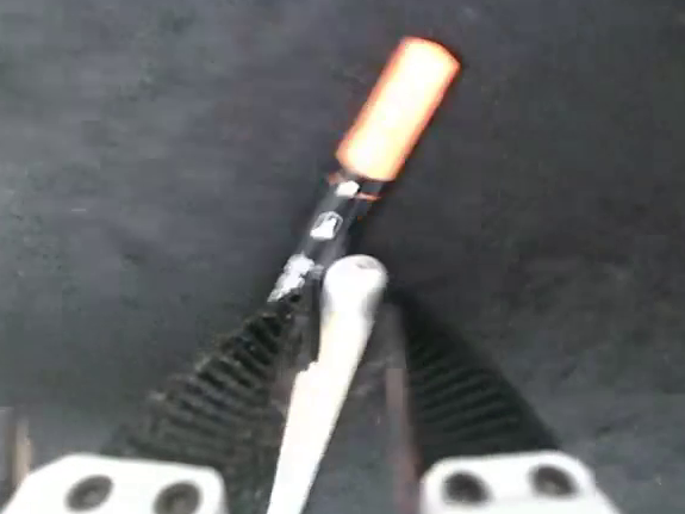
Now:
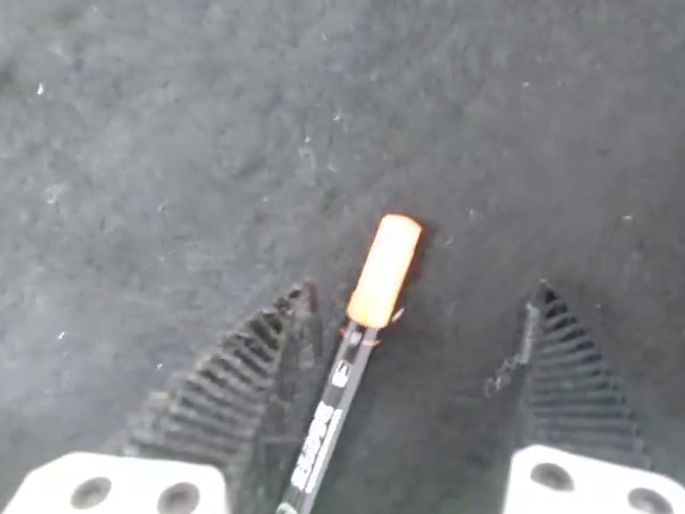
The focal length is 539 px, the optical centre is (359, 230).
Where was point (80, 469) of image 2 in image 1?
on the gripper
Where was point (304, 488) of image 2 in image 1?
hidden
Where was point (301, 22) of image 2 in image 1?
out of view
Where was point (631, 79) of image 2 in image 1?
out of view
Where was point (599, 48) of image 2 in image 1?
out of view
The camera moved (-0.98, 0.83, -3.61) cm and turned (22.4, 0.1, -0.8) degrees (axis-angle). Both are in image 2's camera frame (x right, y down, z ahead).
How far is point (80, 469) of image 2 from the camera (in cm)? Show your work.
Match in image 1: it moves with the camera, so can't triangulate
Depth ≈ 7.5 cm
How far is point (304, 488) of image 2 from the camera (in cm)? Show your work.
Match in image 1: hidden, so can't triangulate
Depth ≈ 14.2 cm
